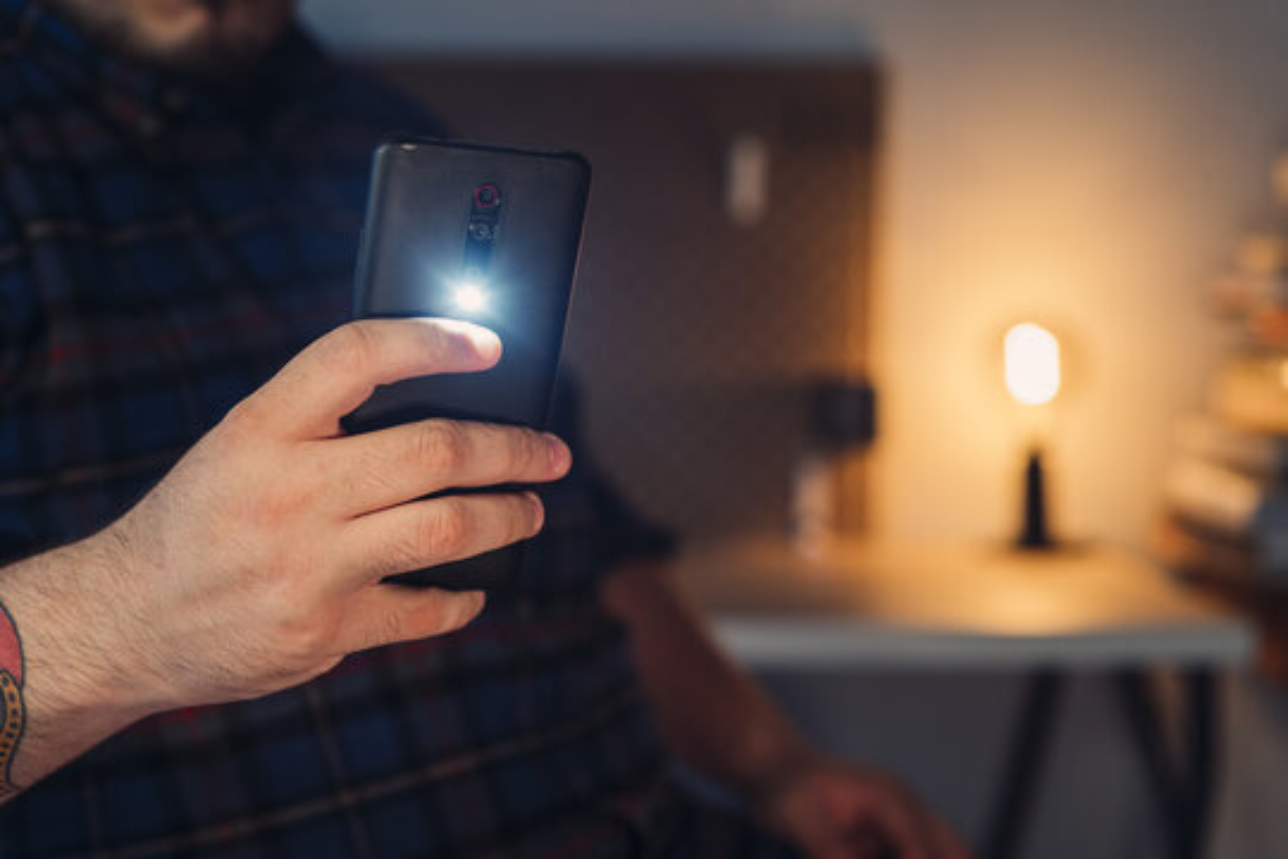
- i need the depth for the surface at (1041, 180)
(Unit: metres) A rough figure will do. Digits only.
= 1.24
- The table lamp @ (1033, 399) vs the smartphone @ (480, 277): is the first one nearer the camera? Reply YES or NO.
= NO
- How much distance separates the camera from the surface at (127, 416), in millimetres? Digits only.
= 667
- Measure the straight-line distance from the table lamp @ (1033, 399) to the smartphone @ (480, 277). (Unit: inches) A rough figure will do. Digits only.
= 28
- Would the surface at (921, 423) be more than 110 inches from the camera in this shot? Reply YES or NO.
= NO
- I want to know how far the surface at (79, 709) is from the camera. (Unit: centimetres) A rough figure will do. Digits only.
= 58
